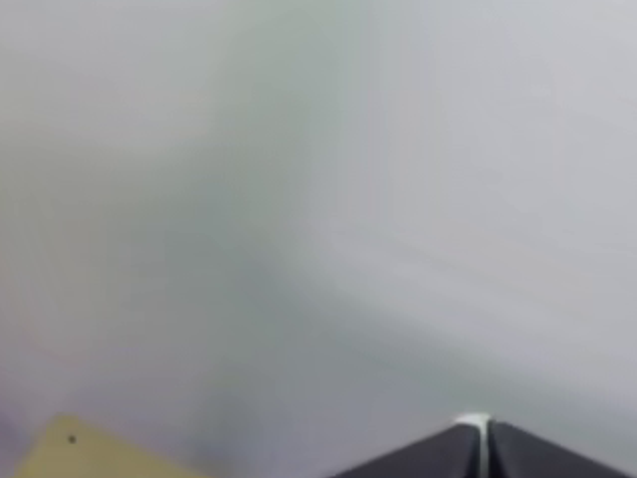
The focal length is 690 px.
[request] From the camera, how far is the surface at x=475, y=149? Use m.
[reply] about 0.485 m
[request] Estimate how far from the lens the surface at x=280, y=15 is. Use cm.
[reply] about 47.3 cm
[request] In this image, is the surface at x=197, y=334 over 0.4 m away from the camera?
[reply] yep
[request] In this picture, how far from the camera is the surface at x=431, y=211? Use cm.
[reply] about 51.2 cm
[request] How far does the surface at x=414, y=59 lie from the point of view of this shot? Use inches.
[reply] about 18.4 in
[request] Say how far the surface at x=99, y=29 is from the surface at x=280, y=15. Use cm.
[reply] about 14.6 cm
